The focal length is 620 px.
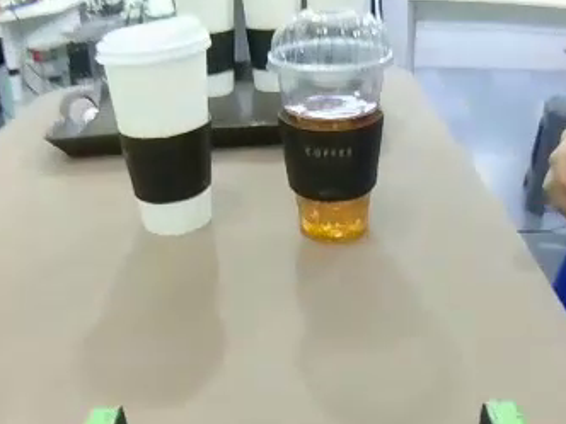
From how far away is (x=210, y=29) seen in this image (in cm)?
79.1

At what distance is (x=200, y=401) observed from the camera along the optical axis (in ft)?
1.121

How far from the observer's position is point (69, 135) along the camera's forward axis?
66.5cm

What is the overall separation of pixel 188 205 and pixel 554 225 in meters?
2.001

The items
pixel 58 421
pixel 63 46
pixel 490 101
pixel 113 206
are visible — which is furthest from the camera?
pixel 490 101

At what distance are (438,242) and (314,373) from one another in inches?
7.09

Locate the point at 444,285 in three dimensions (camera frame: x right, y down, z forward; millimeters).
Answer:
(115, 52, 432)

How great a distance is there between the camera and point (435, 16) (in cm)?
179.7

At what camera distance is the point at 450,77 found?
13.042 feet

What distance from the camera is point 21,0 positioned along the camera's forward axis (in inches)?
88.91

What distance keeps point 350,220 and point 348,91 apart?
109 millimetres

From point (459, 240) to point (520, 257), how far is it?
5.3cm

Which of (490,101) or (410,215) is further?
(490,101)

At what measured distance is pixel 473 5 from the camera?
1741mm

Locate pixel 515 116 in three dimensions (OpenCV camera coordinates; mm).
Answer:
(1283, -540, 3246)

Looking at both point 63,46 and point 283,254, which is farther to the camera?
point 63,46

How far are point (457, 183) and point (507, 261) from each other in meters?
0.140

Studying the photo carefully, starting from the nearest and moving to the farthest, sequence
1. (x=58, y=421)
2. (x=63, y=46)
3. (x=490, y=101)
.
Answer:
(x=58, y=421)
(x=63, y=46)
(x=490, y=101)

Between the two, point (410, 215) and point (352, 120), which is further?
point (410, 215)

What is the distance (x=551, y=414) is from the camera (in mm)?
310

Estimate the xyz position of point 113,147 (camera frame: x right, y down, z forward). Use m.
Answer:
(-0.191, -0.074, 0.679)

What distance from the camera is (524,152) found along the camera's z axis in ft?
9.203

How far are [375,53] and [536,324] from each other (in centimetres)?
21.5
